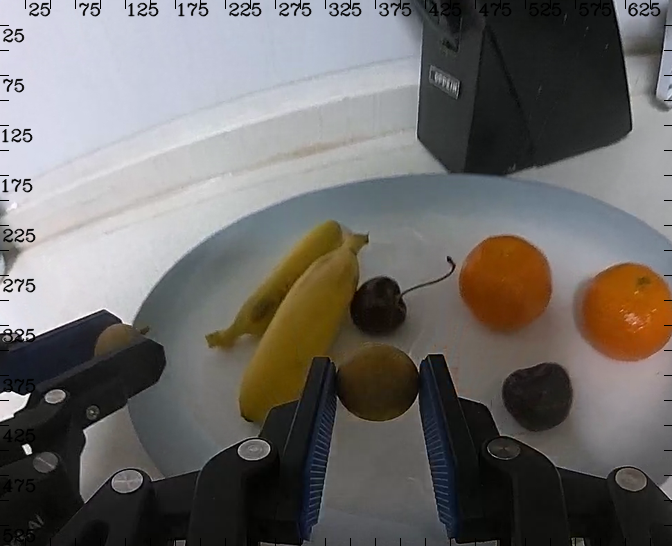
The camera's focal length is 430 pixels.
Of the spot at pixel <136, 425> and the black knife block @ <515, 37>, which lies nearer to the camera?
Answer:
The spot at pixel <136, 425>
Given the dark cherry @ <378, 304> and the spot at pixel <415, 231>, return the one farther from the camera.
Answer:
The spot at pixel <415, 231>
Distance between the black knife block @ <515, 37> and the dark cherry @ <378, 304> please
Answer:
Roughly 7.0 inches
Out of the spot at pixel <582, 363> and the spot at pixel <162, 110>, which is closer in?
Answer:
The spot at pixel <582, 363>
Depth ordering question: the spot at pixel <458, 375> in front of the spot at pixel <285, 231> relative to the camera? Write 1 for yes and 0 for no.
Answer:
1
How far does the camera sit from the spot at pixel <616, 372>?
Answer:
Roughly 6.5 inches
